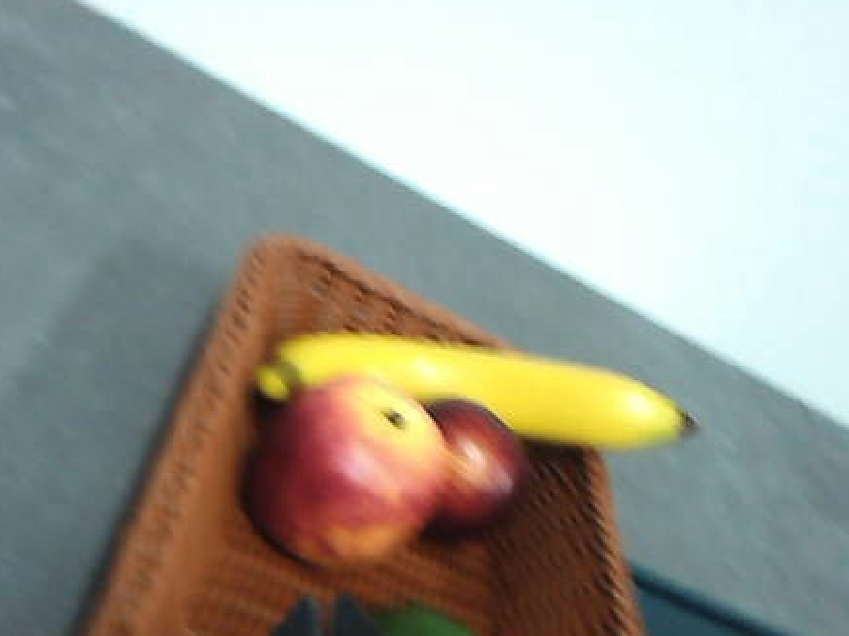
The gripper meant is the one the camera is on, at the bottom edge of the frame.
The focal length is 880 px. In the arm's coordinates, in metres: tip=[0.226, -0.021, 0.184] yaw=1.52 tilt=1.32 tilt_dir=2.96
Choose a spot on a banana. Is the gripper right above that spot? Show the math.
Banana: pixel (551, 400)
Going straight down, the gripper lands: below the image
Offset right in the image: about 0.154 m
Offset up in the image: about 0.246 m
Image right, in the arm's axes = (cos(yaw), sin(yaw)) = (cos(1.52), sin(1.52)) = (0.051, 0.999)
Image up, in the arm's axes = (-sin(yaw), cos(yaw)) = (-0.999, 0.051)
Move = offset right * image right + offset up * image up = 0.154 * (0.051, 0.999) + 0.246 * (-0.999, 0.051) = (-0.238, 0.166) m
New position = tip + move = (0.226, -0.021) + (-0.238, 0.166) = (-0.012, 0.145) m
Length of the move = sqrt((-0.238)^2 + 0.166^2) = 0.290 m
Lined up (within 0.02 m)? 0.290 >= 0.02, so no
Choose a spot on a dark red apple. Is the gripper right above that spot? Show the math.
Dark red apple: pixel (491, 468)
Going straight down, the gripper lands: below the image
Offset right in the image: about 0.125 m
Offset up in the image: about 0.201 m
Image right, in the arm's axes = (cos(yaw), sin(yaw)) = (cos(1.52), sin(1.52)) = (0.051, 0.999)
Image up, in the arm's axes = (-sin(yaw), cos(yaw)) = (-0.999, 0.051)
Move = offset right * image right + offset up * image up = 0.125 * (0.051, 0.999) + 0.201 * (-0.999, 0.051) = (-0.194, 0.135) m
New position = tip + move = (0.226, -0.021) + (-0.194, 0.135) = (0.032, 0.114) m
Length of the move = sqrt((-0.194)^2 + 0.135^2) = 0.236 m
Lined up (within 0.02 m)? 0.236 >= 0.02, so no
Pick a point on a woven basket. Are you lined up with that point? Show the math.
Woven basket: pixel (198, 590)
Going straight down, the gripper lands: below the image
Offset right in the image: about 0.023 m
Offset up in the image: about 0.133 m
Image right, in the arm's axes = (cos(yaw), sin(yaw)) = (cos(1.52), sin(1.52)) = (0.051, 0.999)
Image up, in the arm's axes = (-sin(yaw), cos(yaw)) = (-0.999, 0.051)
Move = offset right * image right + offset up * image up = 0.023 * (0.051, 0.999) + 0.133 * (-0.999, 0.051) = (-0.132, 0.030) m
New position = tip + move = (0.226, -0.021) + (-0.132, 0.030) = (0.094, 0.009) m
Length of the move = sqrt((-0.132)^2 + 0.030^2) = 0.135 m
Lined up (within 0.02 m)? 0.135 >= 0.02, so no
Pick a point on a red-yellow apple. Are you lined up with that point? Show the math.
Red-yellow apple: pixel (347, 464)
Going straight down, the gripper lands: below the image
Offset right in the image: about 0.053 m
Offset up in the image: about 0.159 m
Image right, in the arm's axes = (cos(yaw), sin(yaw)) = (cos(1.52), sin(1.52)) = (0.051, 0.999)
Image up, in the arm's axes = (-sin(yaw), cos(yaw)) = (-0.999, 0.051)
Move = offset right * image right + offset up * image up = 0.053 * (0.051, 0.999) + 0.159 * (-0.999, 0.051) = (-0.156, 0.061) m
New position = tip + move = (0.226, -0.021) + (-0.156, 0.061) = (0.070, 0.040) m
Length of the move = sqrt((-0.156)^2 + 0.061^2) = 0.168 m
Lined up (within 0.02 m)? 0.168 >= 0.02, so no
